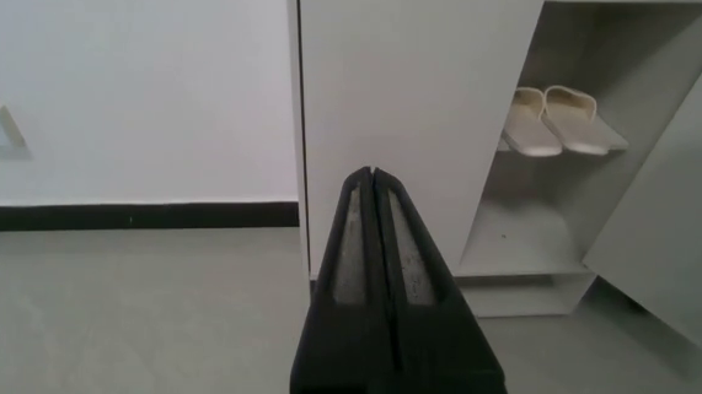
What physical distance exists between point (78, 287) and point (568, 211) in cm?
103.0

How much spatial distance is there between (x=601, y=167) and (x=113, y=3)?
876 millimetres

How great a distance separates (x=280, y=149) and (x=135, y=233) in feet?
1.378

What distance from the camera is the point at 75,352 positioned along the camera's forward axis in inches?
28.44

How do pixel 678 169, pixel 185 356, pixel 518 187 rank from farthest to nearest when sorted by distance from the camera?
pixel 518 187, pixel 185 356, pixel 678 169

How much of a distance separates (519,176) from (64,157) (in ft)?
3.242

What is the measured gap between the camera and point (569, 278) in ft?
2.659

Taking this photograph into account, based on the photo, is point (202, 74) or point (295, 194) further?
point (295, 194)

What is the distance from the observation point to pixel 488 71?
0.467 meters

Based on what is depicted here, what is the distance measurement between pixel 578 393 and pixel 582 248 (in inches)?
10.26

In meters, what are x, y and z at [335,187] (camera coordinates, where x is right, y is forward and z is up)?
(-0.022, 0.541, 0.013)

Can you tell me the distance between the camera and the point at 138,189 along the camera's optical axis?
2.894 ft

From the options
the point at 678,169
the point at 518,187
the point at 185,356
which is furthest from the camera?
the point at 518,187

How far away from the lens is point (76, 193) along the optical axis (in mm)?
876

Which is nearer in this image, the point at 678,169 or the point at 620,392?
the point at 678,169

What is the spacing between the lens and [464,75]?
18.37 inches

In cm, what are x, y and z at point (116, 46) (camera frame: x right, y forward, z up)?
(-41.3, 68.8, 26.6)

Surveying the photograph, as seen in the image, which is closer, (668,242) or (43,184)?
(668,242)

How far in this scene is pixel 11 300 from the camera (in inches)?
31.53

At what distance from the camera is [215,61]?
0.719 metres

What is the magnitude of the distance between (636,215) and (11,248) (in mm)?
1257

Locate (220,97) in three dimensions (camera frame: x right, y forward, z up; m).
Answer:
(-0.251, 0.764, 0.191)

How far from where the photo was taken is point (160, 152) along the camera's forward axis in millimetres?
829
